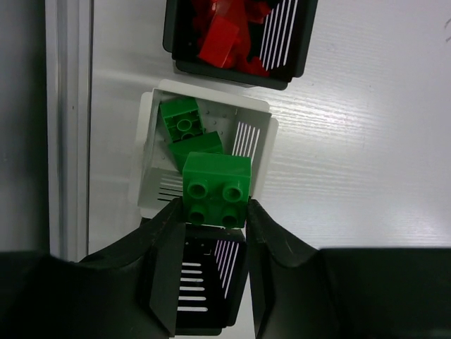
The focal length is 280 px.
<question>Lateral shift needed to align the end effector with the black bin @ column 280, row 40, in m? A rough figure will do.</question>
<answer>0.05 metres right.</answer>
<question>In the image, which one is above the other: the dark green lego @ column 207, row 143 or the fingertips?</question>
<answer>The dark green lego @ column 207, row 143.</answer>
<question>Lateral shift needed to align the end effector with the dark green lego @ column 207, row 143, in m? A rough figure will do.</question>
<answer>0.01 metres left.</answer>
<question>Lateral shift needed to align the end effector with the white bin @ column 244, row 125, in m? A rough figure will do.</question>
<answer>0.02 metres right.</answer>
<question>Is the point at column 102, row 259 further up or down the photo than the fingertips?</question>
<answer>Down.</answer>
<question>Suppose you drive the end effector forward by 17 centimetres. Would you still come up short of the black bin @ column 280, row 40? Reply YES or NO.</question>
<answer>NO.</answer>
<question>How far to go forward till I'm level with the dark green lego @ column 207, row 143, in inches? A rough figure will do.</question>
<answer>4 inches.</answer>
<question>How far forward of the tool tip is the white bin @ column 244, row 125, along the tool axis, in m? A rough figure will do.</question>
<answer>0.10 metres.</answer>
